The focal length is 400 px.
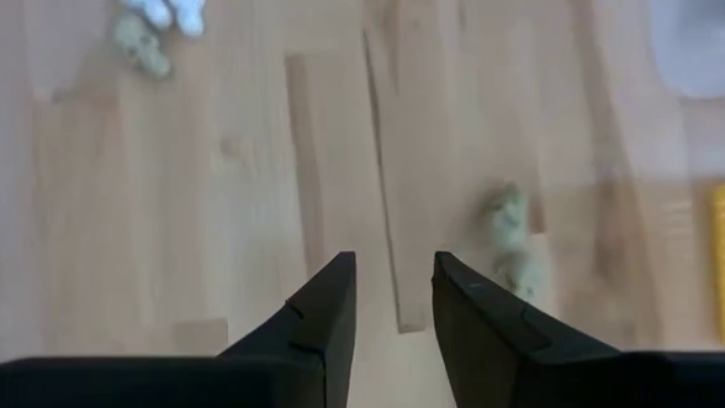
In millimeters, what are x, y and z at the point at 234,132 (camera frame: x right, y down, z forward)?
(-67, -38, 211)

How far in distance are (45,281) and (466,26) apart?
0.850 ft

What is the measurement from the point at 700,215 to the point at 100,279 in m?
0.327

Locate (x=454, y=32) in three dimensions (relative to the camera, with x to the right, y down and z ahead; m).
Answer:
(0.050, -0.094, 0.220)

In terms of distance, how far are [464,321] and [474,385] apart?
1.2cm

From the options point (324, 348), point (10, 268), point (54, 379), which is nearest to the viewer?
point (54, 379)

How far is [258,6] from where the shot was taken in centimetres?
21.5

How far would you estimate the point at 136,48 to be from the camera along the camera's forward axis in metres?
0.196

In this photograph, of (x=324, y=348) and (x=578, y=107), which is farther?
(x=578, y=107)

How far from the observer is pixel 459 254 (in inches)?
8.44

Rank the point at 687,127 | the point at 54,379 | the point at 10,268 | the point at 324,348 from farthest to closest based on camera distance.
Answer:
the point at 687,127
the point at 10,268
the point at 324,348
the point at 54,379

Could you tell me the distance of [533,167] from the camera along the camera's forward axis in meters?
0.219

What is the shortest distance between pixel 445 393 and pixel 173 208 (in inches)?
6.80

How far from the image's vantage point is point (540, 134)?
0.722 ft

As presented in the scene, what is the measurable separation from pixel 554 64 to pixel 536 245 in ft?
0.333

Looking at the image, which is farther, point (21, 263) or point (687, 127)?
point (687, 127)

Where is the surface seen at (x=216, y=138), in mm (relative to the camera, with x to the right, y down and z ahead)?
(-76, -34, 210)

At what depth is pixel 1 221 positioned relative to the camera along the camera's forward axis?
20.2cm

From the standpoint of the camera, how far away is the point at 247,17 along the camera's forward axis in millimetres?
214

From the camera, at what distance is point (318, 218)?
0.211 metres

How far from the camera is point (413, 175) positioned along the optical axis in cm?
21.5

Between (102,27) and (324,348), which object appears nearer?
(324,348)

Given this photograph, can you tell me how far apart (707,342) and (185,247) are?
0.948 feet
